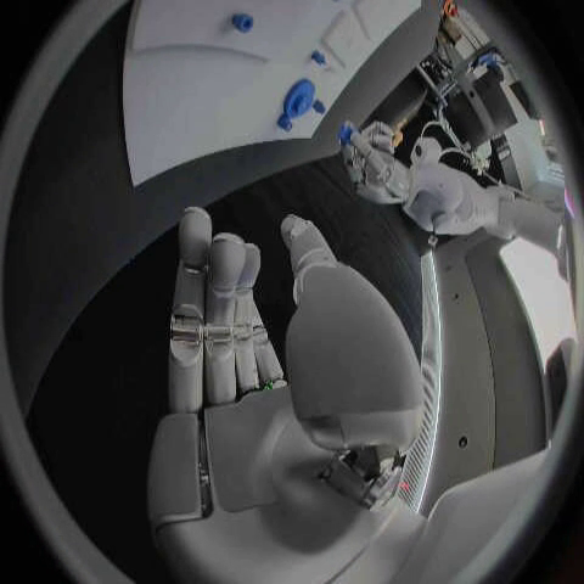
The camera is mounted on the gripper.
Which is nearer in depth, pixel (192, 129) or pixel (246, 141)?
pixel (192, 129)
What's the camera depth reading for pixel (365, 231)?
approx. 1440 millimeters
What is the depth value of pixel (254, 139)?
approx. 217 millimeters
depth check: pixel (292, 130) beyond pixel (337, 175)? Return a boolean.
false
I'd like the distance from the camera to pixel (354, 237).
approx. 1311 millimeters
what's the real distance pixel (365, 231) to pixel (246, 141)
approx. 1504 millimeters
